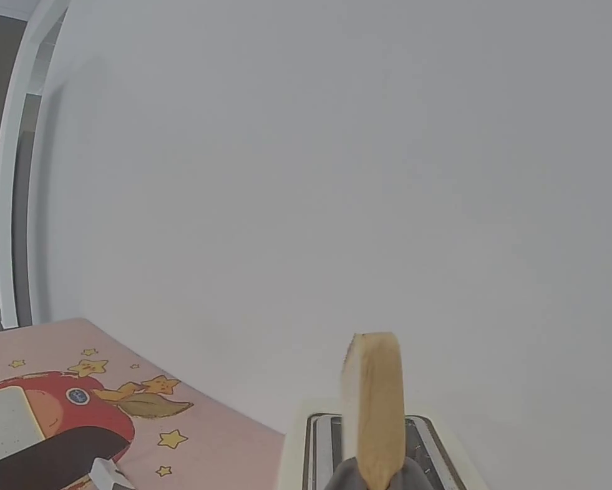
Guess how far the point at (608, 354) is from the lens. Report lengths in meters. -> Approximately 0.203 meters
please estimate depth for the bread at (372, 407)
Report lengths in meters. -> Approximately 0.072 meters
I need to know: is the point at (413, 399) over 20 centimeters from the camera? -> Yes
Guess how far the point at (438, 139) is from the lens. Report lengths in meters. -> Approximately 0.313 meters
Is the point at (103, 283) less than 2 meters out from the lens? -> Yes
